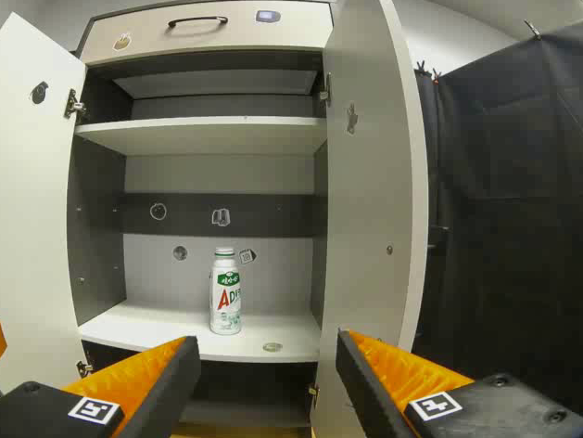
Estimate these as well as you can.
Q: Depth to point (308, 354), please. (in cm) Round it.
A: approx. 49 cm
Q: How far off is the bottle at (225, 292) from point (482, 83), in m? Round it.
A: approx. 1.25 m
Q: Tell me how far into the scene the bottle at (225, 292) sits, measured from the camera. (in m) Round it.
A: approx. 0.56 m
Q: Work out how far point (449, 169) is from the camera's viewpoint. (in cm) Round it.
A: approx. 106 cm
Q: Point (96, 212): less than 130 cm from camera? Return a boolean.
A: true
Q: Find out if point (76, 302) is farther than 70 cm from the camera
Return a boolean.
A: false
